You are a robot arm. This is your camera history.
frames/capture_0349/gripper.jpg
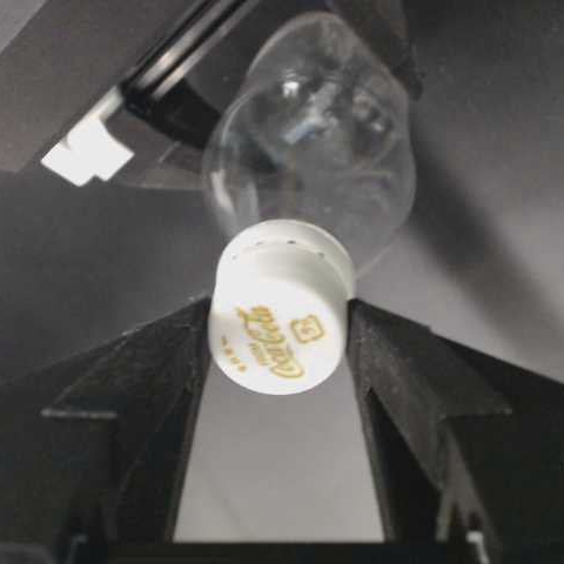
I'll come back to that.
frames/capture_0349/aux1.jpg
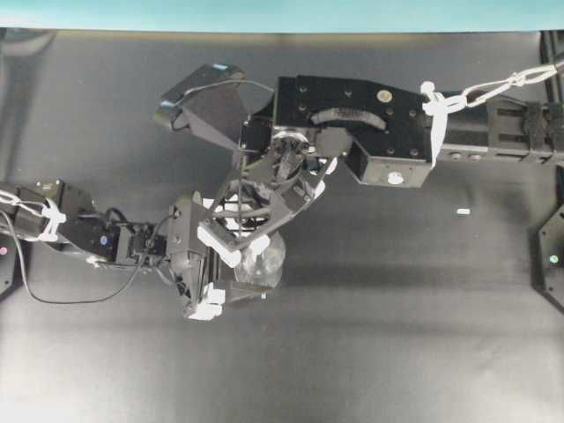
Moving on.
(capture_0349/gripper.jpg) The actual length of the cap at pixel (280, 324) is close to 4 centimeters.
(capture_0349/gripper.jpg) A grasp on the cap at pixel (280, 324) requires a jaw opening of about 3 centimeters.
